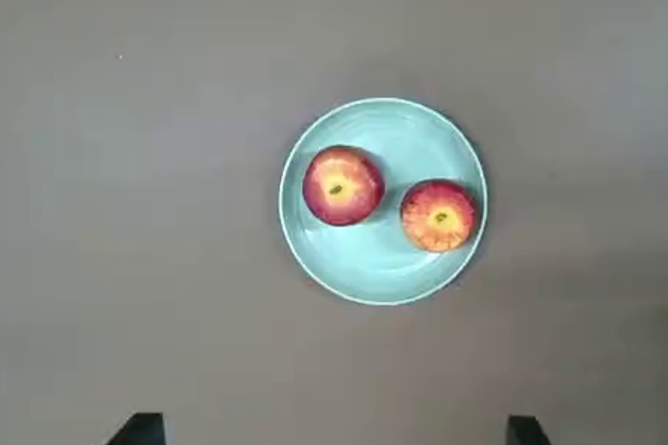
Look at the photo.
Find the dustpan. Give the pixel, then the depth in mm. Not in the image
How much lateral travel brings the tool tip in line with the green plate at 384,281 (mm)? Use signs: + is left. -16
